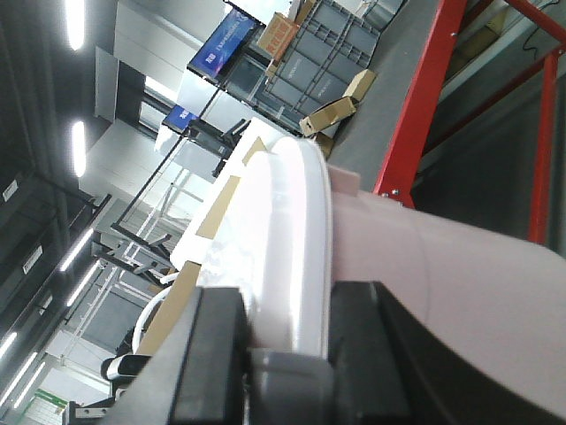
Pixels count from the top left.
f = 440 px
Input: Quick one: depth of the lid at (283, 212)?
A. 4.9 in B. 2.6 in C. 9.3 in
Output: A.
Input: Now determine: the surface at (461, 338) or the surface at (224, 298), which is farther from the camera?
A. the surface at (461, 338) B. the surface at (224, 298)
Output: A.
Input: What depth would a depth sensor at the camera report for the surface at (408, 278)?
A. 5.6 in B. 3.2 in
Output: A.
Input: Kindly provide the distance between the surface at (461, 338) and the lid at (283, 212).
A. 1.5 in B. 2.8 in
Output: B.
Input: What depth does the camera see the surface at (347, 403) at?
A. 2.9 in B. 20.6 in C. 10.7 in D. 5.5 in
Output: A.
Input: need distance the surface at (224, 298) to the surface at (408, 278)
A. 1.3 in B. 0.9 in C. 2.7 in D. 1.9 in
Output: C.
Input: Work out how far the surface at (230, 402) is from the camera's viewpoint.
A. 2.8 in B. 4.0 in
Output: A.
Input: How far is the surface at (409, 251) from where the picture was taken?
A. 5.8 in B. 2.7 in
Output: A.
